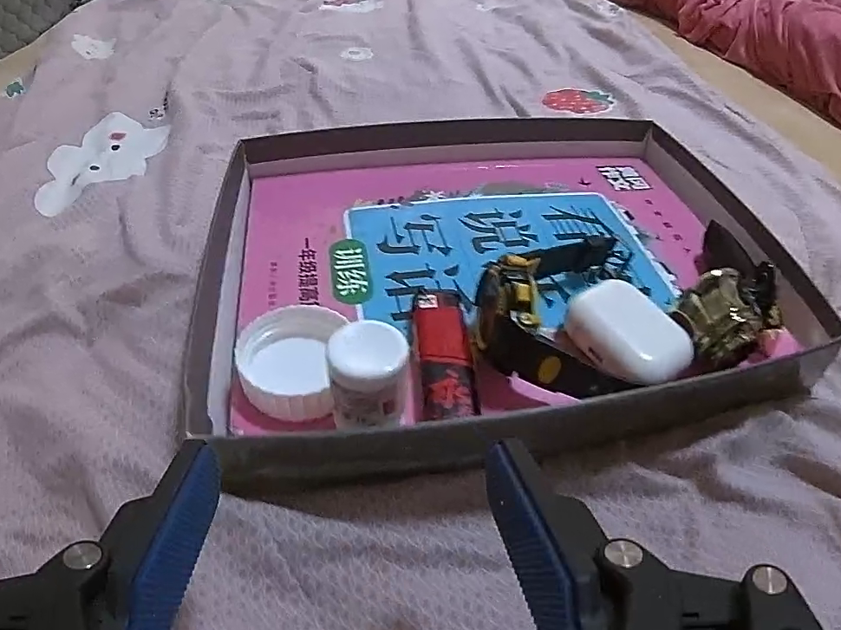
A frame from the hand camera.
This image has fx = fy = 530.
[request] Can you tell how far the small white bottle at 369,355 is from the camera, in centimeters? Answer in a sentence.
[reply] Along the camera's viewing axis, the small white bottle at 369,355 is 16.8cm out.
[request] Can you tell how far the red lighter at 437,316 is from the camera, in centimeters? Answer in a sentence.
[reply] Along the camera's viewing axis, the red lighter at 437,316 is 22.8cm out.
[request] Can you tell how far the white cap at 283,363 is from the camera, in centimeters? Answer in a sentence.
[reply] Along the camera's viewing axis, the white cap at 283,363 is 21.1cm out.
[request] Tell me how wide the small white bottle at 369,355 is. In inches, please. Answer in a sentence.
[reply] Width-wise, the small white bottle at 369,355 comes in at 1.0in.
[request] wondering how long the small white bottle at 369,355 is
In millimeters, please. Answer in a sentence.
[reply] The longest visible dimension of the small white bottle at 369,355 is 36mm.
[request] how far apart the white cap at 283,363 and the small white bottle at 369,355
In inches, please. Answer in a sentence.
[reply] The 3D distance between the white cap at 283,363 and the small white bottle at 369,355 comes to 2.2in.
